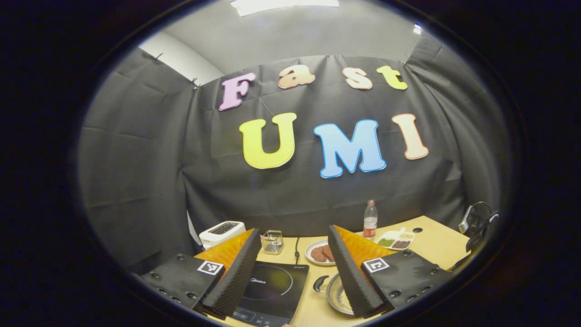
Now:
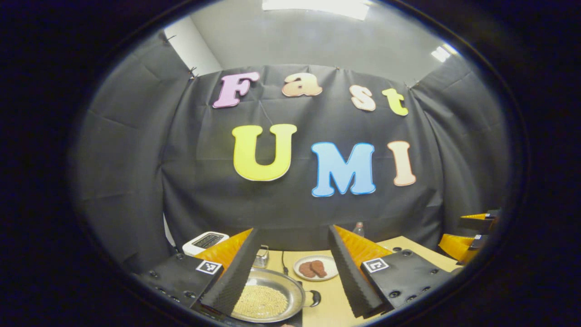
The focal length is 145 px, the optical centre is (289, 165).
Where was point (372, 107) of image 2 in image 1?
[368, 85]
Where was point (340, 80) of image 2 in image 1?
[332, 66]
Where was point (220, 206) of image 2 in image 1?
[237, 197]
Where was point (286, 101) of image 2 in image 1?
[283, 93]
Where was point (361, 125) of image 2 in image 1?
[361, 103]
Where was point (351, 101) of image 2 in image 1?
[346, 82]
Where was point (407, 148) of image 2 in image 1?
[413, 120]
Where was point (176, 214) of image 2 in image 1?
[198, 210]
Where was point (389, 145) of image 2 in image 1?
[393, 119]
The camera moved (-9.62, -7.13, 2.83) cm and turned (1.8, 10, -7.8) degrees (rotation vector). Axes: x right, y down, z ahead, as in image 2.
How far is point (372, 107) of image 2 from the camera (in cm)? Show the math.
Same point in image 1: (368, 85)
Lens distortion: too large to triangulate
Estimated depth ~ 83.4 cm
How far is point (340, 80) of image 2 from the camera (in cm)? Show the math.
Same point in image 1: (332, 66)
Lens distortion: too large to triangulate
Estimated depth ~ 89.4 cm
